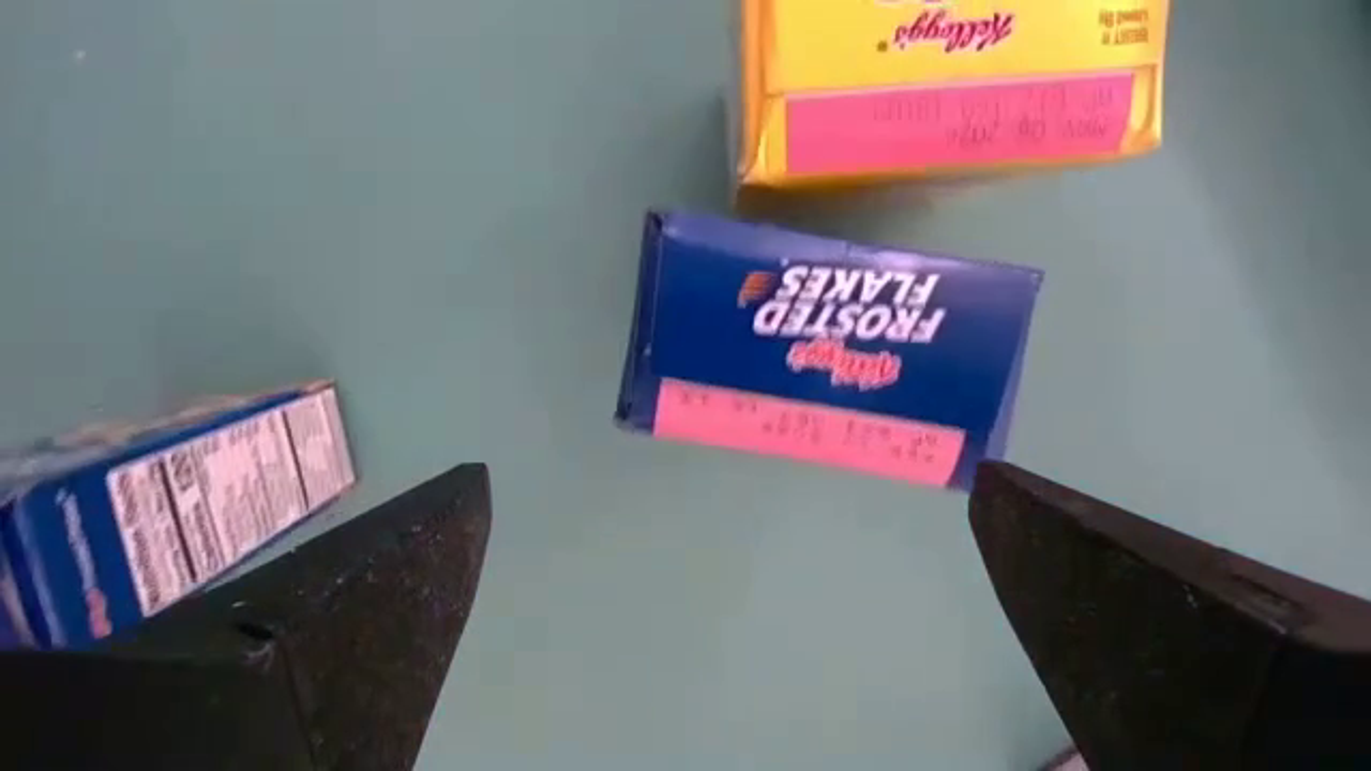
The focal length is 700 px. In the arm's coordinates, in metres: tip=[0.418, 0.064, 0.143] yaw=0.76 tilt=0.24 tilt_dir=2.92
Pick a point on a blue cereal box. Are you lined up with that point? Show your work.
Blue cereal box: at (825, 350)
Where the gripper would land: (750, 470)
Error right in the picture ~ 0.012 m
Error up in the picture ~ 0.023 m
Picture right, in the arm's axes = (cos(yaw), sin(yaw)) = (cos(0.76), sin(0.76)) = (0.725, 0.689)
Picture up, in the arm's axes = (-sin(yaw), cos(yaw)) = (-0.689, 0.725)
Move = error right * picture right + error up * picture up = 0.012 * (0.725, 0.689) + 0.023 * (-0.689, 0.725) = (-0.007, 0.025) m
Target = tip + move = (0.418, 0.064) + (-0.007, 0.025) = (0.411, 0.089) m
Length of the move = sqrt((-0.007)**2 + 0.025**2) = 0.026 m
Lined up (within 0.02 m)? 0.026 >= 0.02, so no
